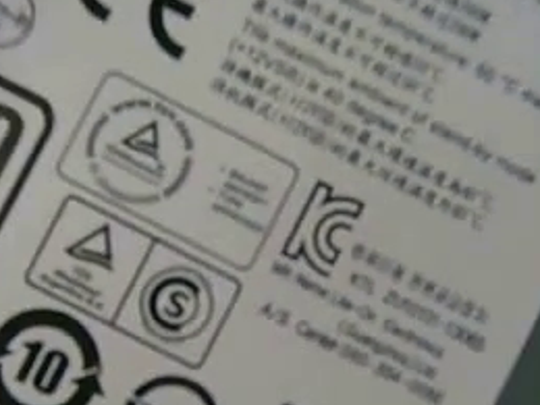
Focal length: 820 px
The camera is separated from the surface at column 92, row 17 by 2.0 inches.
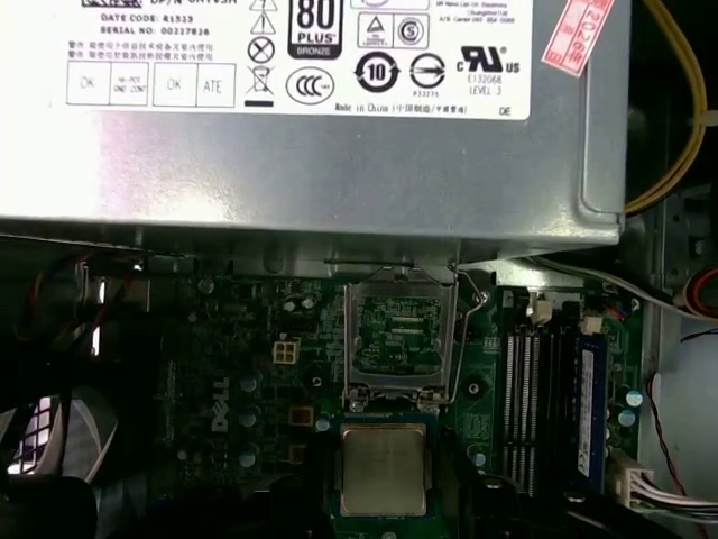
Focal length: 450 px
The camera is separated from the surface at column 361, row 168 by 2.8 inches.
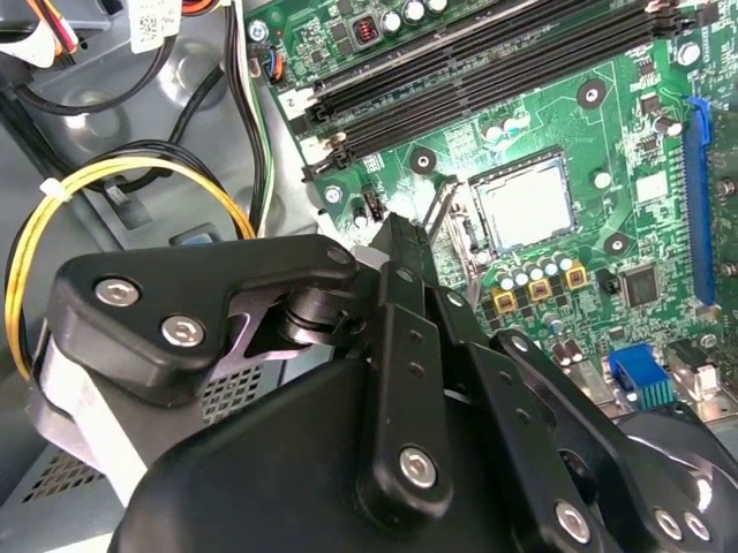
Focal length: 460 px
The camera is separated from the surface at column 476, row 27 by 6.6 inches.
